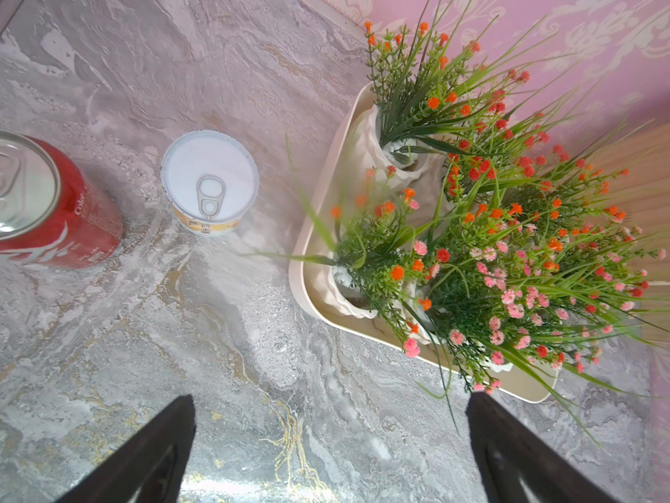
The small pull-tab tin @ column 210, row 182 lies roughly 19.9 cm from the fingertips.
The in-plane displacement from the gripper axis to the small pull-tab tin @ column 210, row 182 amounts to 10.1 cm to the left and 2.7 cm up.
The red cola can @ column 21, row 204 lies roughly 18.1 cm from the fingertips.
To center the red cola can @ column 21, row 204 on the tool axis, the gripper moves 15.9 cm to the left and 4.1 cm up.
